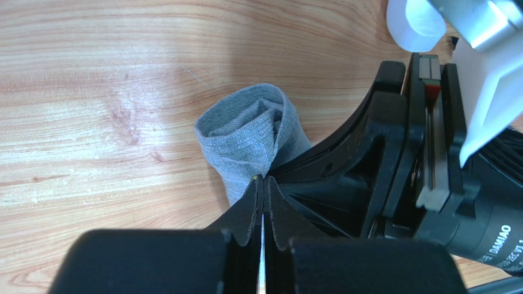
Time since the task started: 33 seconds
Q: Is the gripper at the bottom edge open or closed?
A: The gripper looks closed, with its two fingers together.
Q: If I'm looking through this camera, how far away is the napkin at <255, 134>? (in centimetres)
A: 14.8 cm
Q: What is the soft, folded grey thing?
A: A piece of grey cloth
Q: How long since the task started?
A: 33 seconds
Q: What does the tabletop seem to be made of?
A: It seems to be made of wood or a wood-look material.
